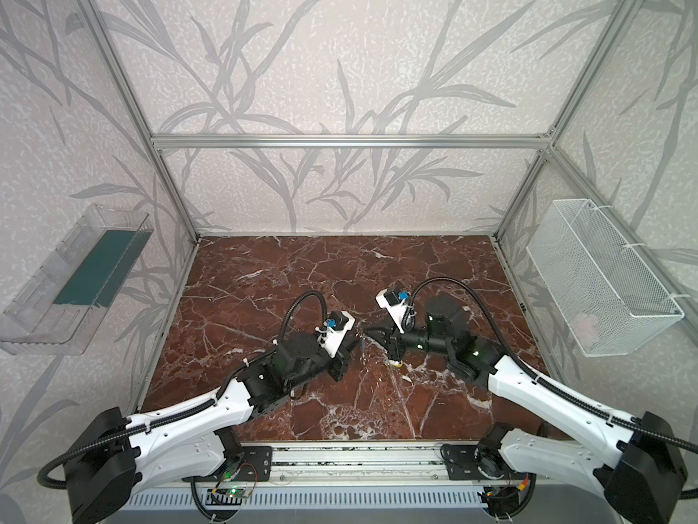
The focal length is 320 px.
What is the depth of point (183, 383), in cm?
87.8
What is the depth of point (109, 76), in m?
0.800
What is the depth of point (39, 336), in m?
0.624
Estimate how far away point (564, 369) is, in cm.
95.4
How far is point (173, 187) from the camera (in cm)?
107.1
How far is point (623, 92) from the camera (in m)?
0.758
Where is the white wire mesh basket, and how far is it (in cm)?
(610, 310), 77.1 cm
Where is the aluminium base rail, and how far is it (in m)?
(408, 462), 0.770 m
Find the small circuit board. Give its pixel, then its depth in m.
(217, 496), 0.737 m
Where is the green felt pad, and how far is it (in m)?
(107, 267), 0.654 m
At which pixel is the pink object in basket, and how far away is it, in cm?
(584, 324), 75.8 cm
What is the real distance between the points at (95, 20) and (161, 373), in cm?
87.2
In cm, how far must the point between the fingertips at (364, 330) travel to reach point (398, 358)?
11.1
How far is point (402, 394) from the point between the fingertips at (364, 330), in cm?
26.0
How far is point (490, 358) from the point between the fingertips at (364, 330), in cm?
27.2
